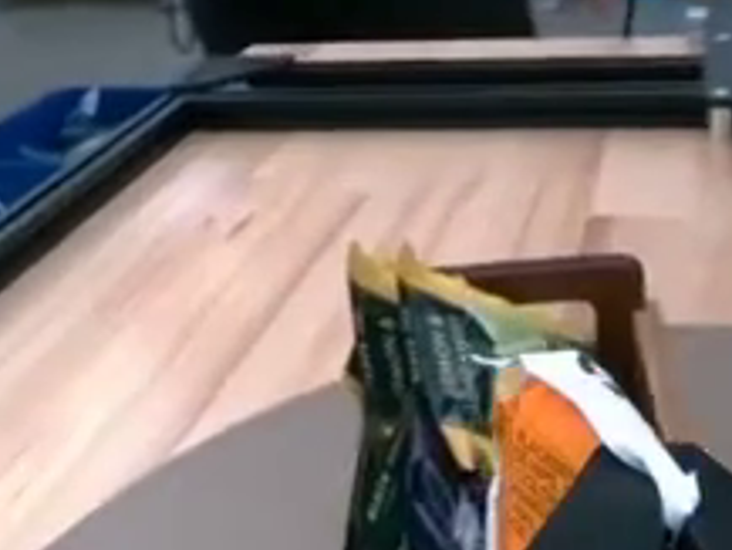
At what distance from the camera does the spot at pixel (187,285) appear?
48.7 centimeters
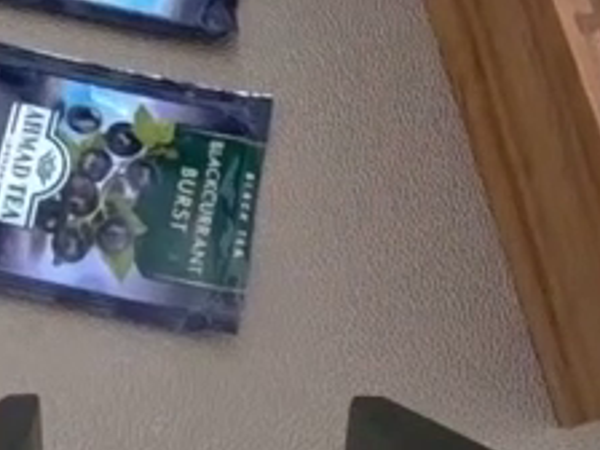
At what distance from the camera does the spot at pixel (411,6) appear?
25.8 centimeters
